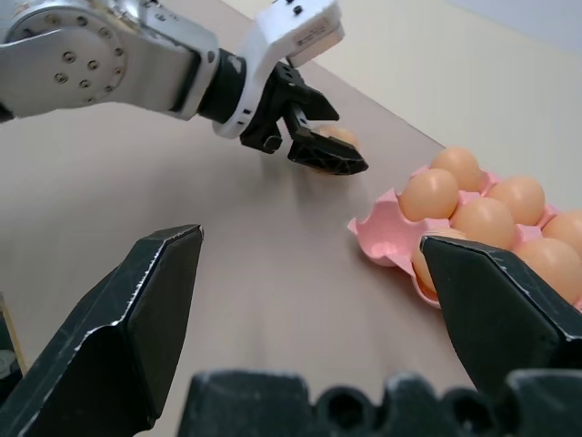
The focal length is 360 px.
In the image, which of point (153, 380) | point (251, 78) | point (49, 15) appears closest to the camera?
point (153, 380)

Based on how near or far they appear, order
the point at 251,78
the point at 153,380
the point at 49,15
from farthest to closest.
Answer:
the point at 251,78 → the point at 49,15 → the point at 153,380

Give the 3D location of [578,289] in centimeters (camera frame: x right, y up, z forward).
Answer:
(18.4, -4.5, 22.3)

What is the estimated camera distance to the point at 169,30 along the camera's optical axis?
0.699 feet

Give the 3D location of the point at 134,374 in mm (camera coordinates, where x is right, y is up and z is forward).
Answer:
(-26, -27, 61)

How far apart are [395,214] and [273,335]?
12.5cm

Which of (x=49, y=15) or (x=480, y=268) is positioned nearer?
(x=480, y=268)

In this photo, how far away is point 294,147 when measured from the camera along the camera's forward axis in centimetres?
27.7

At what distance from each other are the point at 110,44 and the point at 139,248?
168mm

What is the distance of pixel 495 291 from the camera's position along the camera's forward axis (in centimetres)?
7.1

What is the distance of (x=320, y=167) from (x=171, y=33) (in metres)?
0.147

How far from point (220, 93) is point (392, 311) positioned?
19.1 centimetres

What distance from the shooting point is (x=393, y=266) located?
0.267m

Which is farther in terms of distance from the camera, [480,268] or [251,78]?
[251,78]

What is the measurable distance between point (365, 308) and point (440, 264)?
0.156 meters

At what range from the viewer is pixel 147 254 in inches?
2.80

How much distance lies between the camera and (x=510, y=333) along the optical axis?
67 millimetres

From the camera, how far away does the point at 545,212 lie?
0.882 feet

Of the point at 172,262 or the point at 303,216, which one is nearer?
the point at 172,262

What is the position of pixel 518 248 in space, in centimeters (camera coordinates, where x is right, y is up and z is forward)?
(15.2, -2.0, 23.3)

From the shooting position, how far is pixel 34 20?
0.551 ft

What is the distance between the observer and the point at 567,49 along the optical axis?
1.746ft

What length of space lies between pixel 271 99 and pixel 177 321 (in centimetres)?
21.6
